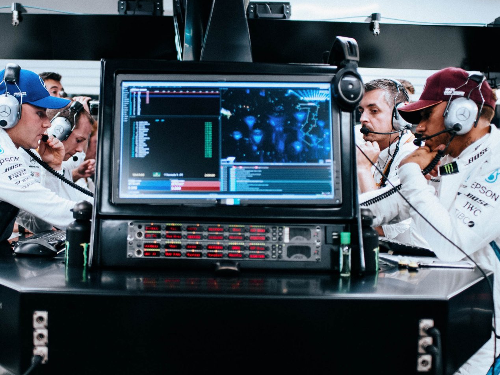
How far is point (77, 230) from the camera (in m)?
1.113
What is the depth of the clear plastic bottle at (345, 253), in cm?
109.0
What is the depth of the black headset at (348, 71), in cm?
114.5
